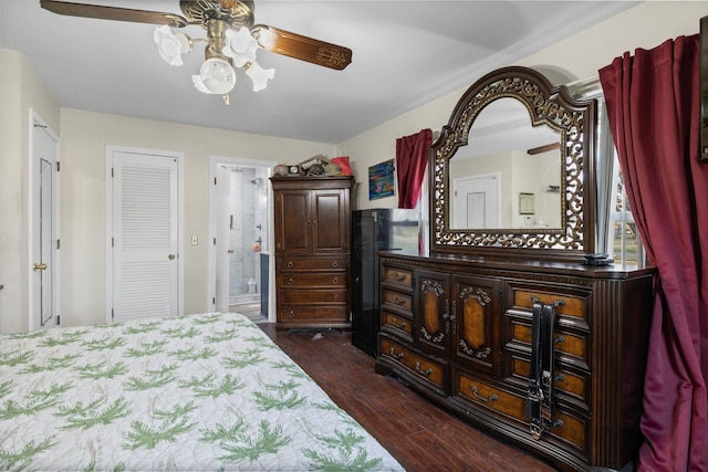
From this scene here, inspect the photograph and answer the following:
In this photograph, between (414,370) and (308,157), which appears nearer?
(414,370)

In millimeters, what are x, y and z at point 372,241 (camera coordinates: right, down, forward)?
(185, 56, 3451)

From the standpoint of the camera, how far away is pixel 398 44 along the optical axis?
2.31 meters

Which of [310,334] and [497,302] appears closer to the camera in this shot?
[497,302]

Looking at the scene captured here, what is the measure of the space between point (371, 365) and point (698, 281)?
2.33m

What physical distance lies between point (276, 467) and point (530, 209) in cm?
210

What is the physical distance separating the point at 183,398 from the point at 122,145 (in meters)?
3.62

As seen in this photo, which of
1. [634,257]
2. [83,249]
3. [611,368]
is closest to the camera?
[611,368]

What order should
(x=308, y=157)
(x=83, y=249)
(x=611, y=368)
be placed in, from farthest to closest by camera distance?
(x=308, y=157) → (x=83, y=249) → (x=611, y=368)

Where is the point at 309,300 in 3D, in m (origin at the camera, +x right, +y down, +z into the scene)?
(-0.53, 0.77, 4.07)

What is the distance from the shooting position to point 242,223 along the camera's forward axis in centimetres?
615

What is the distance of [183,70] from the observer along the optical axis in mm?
2666

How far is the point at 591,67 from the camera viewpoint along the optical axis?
205cm

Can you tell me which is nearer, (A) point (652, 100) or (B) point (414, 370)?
(A) point (652, 100)

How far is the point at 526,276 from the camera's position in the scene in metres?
1.83

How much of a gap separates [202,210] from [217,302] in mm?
1228

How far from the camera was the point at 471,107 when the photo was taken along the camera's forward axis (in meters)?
2.60

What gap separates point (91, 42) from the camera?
2.28 meters

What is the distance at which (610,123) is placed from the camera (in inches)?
73.0

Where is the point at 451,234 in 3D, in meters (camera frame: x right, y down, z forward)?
(0.78, -0.01, 2.73)

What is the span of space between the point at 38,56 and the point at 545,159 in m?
3.61

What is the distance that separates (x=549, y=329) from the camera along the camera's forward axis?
1.69 meters

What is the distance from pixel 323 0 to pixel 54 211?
333 centimetres
